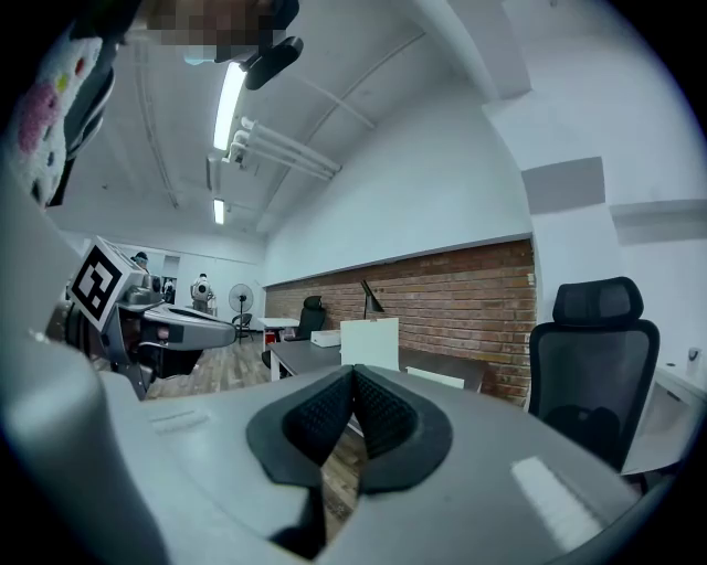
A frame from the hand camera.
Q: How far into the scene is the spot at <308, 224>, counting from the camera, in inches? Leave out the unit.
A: 98
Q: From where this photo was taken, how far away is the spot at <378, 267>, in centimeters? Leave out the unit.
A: 150
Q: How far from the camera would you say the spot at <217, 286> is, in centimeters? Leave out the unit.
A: 396
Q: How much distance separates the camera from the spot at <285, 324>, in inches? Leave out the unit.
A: 86
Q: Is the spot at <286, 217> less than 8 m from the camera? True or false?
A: true
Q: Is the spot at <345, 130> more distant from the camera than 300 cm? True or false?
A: false
